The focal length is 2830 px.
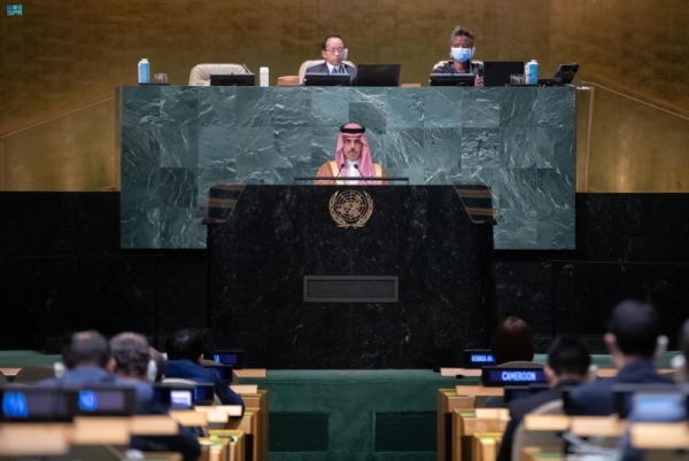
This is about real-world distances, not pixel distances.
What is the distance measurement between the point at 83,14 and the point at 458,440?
63.8ft

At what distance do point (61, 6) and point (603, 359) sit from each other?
12605 mm

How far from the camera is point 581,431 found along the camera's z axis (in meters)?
9.48

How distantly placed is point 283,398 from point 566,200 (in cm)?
607

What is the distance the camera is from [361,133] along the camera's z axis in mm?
24687

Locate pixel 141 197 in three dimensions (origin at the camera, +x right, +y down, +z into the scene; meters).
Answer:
(-1.84, -0.30, 25.62)

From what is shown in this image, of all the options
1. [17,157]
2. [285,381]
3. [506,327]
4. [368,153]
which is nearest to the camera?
[506,327]

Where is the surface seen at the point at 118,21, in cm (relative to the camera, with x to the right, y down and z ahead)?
(-272, -253, 3409)

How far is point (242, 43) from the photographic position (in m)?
34.3

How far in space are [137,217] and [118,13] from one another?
29.0ft

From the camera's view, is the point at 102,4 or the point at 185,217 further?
the point at 102,4

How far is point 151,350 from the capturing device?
44.5ft

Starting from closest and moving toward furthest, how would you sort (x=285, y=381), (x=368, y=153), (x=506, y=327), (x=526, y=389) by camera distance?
(x=526, y=389) → (x=506, y=327) → (x=285, y=381) → (x=368, y=153)

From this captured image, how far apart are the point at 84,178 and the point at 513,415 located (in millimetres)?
21138

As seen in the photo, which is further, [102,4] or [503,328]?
[102,4]

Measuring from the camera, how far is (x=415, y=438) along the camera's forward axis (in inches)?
802

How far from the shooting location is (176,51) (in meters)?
34.2

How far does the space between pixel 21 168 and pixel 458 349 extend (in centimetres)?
1185

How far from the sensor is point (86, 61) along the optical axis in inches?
1334

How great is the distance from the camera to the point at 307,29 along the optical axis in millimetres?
34437

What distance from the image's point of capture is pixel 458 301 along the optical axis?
21.5 metres

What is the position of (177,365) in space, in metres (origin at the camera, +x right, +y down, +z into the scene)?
(-0.87, 0.70, 14.66)

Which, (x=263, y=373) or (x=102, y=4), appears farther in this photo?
(x=102, y=4)
